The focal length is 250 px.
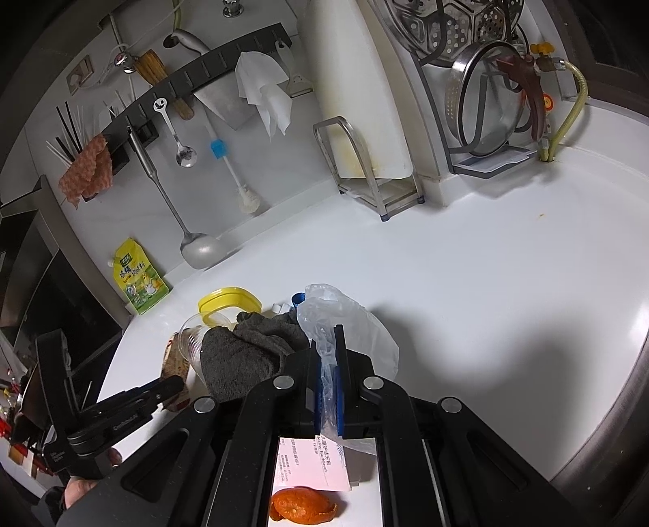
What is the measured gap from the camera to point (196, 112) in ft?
1.251

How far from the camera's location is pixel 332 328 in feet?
0.433

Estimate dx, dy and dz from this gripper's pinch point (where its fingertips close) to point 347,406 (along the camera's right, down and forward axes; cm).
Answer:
(0.6, 0.6, -5.5)

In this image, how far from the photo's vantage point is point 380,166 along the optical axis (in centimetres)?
29.4

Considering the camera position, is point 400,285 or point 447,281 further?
point 400,285

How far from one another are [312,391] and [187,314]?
0.407m

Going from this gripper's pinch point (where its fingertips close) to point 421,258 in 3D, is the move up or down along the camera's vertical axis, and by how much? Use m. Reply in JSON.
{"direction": "up", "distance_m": 0.057}

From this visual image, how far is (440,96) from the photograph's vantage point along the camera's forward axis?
0.241 meters

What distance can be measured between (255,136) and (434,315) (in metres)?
0.470

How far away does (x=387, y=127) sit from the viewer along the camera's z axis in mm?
235

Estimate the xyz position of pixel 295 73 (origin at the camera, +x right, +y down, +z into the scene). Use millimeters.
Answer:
(-58, -391, 360)

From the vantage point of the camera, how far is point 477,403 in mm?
129

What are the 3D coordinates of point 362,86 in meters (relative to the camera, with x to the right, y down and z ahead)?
(0.044, -0.225, 0.230)

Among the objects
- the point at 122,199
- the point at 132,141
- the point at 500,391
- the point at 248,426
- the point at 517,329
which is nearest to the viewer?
the point at 248,426

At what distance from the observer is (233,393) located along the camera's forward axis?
146mm

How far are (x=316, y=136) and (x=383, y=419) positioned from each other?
0.513 metres

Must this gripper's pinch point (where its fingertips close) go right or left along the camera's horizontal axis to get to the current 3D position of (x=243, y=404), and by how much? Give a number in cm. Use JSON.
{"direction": "left", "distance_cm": 2.7}

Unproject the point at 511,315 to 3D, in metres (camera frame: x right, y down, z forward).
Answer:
(0.154, 0.032, 0.163)

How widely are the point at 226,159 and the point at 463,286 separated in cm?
48.4

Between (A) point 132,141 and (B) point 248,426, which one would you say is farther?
(A) point 132,141

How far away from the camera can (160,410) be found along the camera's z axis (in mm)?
233

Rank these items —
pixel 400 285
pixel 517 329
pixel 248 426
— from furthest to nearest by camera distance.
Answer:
pixel 400 285 > pixel 517 329 > pixel 248 426

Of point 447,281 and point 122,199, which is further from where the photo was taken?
point 122,199

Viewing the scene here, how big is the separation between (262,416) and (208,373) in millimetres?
124

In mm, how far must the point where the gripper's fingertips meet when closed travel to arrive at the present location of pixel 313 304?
27

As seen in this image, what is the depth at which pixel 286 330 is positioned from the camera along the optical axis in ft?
0.618

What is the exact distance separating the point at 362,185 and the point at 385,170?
14.6cm
